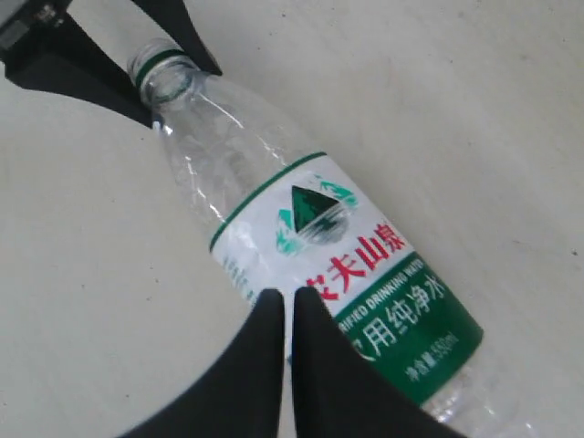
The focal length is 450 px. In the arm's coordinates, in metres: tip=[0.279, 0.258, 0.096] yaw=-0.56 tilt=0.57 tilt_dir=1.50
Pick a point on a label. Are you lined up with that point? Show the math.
Label: pixel (307, 230)
Spot straight below the gripper: (319, 306)
Error right in the image ≈ -0.005 m
Error up in the image ≈ 0.027 m
Image right, in the arm's axes = (cos(yaw), sin(yaw)) = (cos(-0.56), sin(-0.56)) = (0.847, -0.531)
Image up, in the arm's axes = (-sin(yaw), cos(yaw)) = (0.531, 0.847)
Move = error right × image right + error up × image up = -0.005 × (0.847, -0.531) + 0.027 × (0.531, 0.847) = (0.010, 0.026) m
New position = tip + move = (0.279, 0.258) + (0.010, 0.026) = (0.289, 0.284) m
Distance to move = √(0.010² + 0.026²) = 0.028 m
Lined up (within 0.02 m)? 0.028 ≥ 0.02, so no
